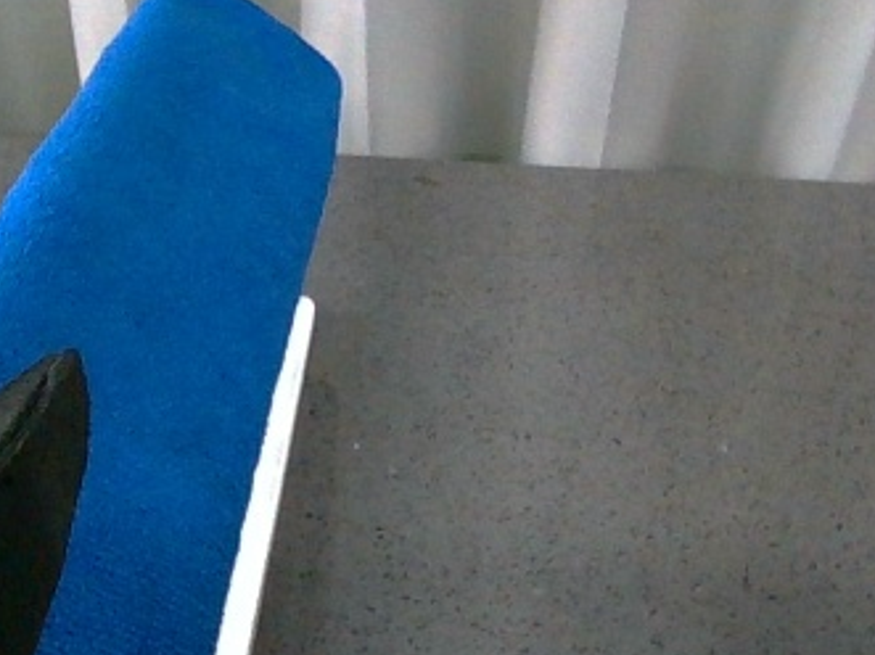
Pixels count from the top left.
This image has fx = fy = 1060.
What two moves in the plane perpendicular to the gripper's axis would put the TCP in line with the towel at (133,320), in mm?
89 mm to the left, 122 mm down
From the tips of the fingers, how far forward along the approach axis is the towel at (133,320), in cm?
17.0 cm
